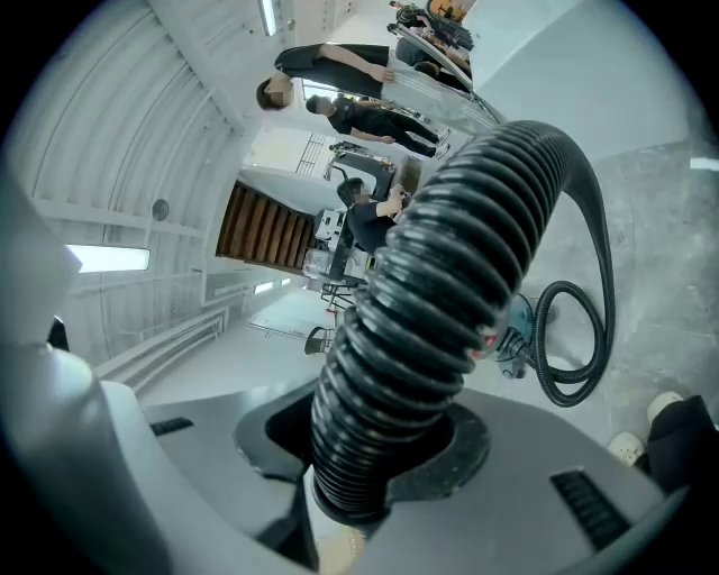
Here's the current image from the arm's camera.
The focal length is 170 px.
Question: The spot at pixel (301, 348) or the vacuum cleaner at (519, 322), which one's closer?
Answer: vacuum cleaner at (519, 322)

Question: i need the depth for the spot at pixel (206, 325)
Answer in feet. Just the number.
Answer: 6.6

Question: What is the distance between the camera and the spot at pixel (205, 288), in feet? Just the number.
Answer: 6.2

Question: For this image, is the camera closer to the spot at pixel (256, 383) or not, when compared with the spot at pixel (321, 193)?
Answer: Yes.

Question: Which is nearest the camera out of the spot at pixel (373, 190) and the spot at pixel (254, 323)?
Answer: spot at pixel (373, 190)

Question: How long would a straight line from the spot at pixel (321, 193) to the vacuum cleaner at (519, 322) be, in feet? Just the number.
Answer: 9.3

